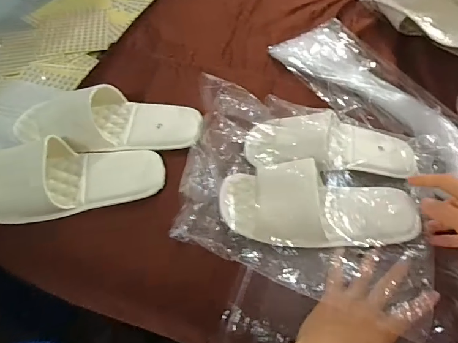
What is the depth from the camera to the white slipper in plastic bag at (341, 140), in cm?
49.0
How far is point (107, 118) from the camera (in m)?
0.496
